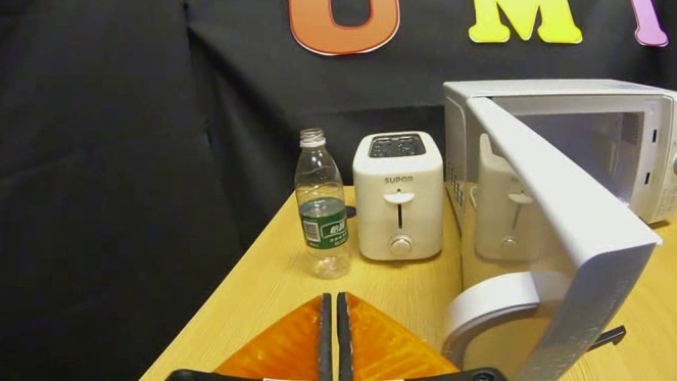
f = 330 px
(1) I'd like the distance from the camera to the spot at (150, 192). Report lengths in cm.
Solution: 63.4cm
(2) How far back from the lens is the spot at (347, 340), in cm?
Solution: 10.4cm
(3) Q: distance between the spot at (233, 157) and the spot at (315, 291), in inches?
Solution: 20.9in
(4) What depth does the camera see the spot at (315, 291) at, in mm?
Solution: 399mm
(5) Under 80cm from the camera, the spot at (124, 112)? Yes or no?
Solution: yes
